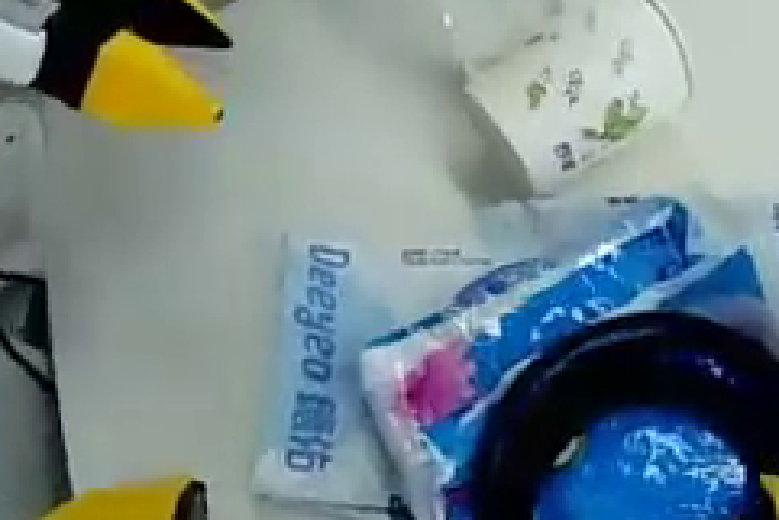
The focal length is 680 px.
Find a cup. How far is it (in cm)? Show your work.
Pixel: (570, 98)
Edges: (552, 33), (626, 144)
Size in pixels = sqrt((626 - 552)^2 + (144 - 33)^2) = 133 px
Actual size: about 5.3 cm
Distance = focal length * actual size / size in pixels = 680 * 5.3 / 133 = 27.1 cm
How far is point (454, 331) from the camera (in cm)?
22.5
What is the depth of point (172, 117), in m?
0.212
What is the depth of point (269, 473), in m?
0.204
